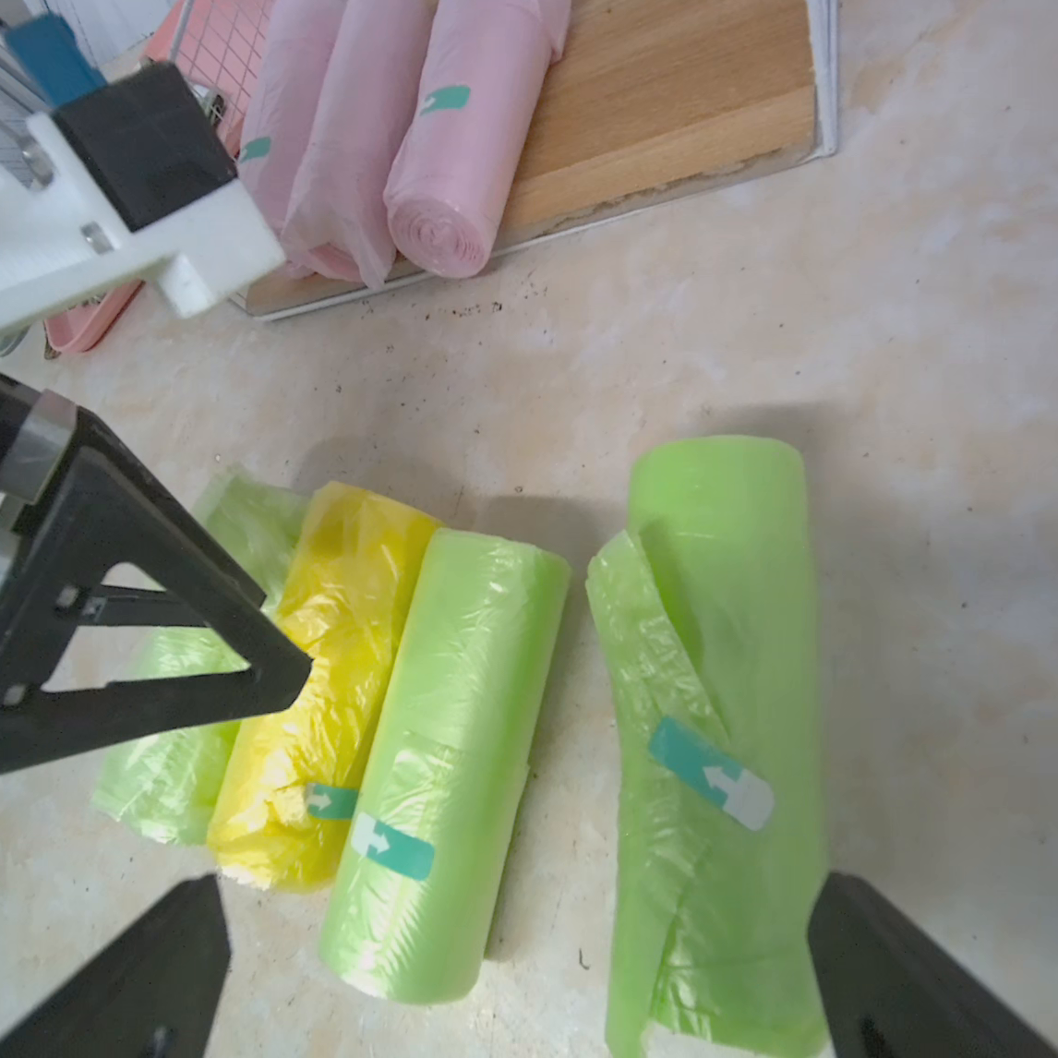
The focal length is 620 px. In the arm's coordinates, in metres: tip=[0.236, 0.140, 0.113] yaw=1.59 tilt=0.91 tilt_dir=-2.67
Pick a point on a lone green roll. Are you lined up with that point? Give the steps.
Lone green roll: pixel (713, 679)
Where the gripper would land, going straight down: (646, 853)
Offset right in the picture: about 0.018 m
Offset up in the picture: about 0.036 m
Picture right, in the arm's axes = (cos(yaw), sin(yaw)) = (cos(1.59), sin(1.59)) = (-0.019, 1.000)
Picture up, in the arm's axes = (-sin(yaw), cos(yaw)) = (-1.000, -0.019)
Move = offset right * picture right + offset up * picture up = 0.018 * (-0.019, 1.000) + 0.036 * (-1.000, -0.019) = (-0.036, 0.017) m
Target = tip + move = (0.236, 0.140) + (-0.036, 0.017) = (0.200, 0.157) m
Distance to move = sqrt((-0.036)^2 + 0.017^2) = 0.040 m
Lined up (within 0.02 m)? 0.040 >= 0.02, so no
